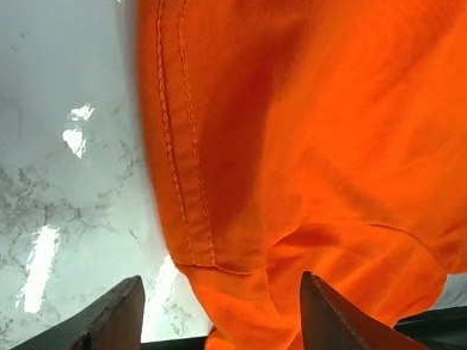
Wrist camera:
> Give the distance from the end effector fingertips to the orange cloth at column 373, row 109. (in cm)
~9.3cm
